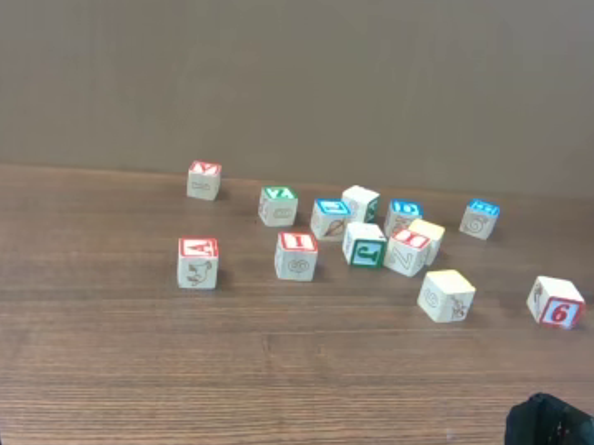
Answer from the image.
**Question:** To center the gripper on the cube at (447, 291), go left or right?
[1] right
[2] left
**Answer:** 1

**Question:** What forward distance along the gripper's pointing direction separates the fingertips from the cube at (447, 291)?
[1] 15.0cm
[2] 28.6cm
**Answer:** 2

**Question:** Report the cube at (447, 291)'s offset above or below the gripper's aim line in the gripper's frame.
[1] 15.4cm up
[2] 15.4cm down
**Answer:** 2

